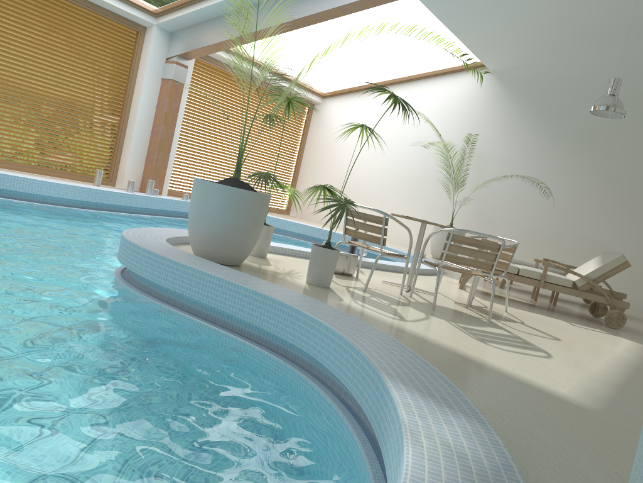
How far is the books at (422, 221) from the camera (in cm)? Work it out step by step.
Edges: (410, 218), (437, 223)
Actual size: about 27.1 cm
Size in pixels = sqrt((437 - 410)^2 + (223 - 218)^2) = 27 px
Focal length: about 560 px
Depth = focal length * actual size / size in pixels = 560 * 27.1 / 27 = 562.1 cm
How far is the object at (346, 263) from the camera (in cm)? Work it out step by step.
Edges: (348, 253), (344, 274)
Actual size: about 22.0 cm
Size in pixels = sqrt((348 - 344)^2 + (274 - 253)^2) = 21 px
Depth = focal length * actual size / size in pixels = 560 * 22.0 / 21 = 586.7 cm
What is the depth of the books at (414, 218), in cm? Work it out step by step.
Edges: (399, 215), (428, 222)
Actual size: about 29.9 cm
Size in pixels = sqrt((428 - 399)^2 + (222 - 215)^2) = 30 px
Depth = focal length * actual size / size in pixels = 560 * 29.9 / 30 = 558.1 cm
